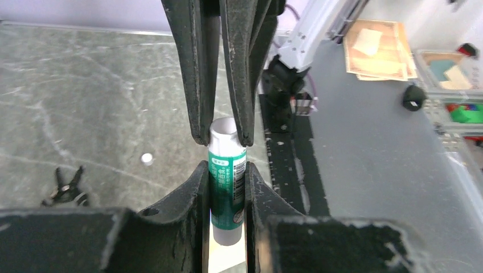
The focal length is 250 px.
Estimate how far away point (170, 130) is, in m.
0.57
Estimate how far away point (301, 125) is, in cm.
62.7
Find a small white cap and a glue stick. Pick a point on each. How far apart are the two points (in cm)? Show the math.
Small white cap: at (226, 238), depth ≈ 4.5 cm
Glue stick: at (226, 152), depth ≈ 11.4 cm
Offset in the image plane ≈ 1.3 cm
Depth offset = 11.4 - 4.5 = 6.9 cm
Total distance = √(offset in the image plane² + depth offset²) = √(1.3² + 6.9²) = 7.0 cm
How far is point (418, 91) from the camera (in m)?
0.72
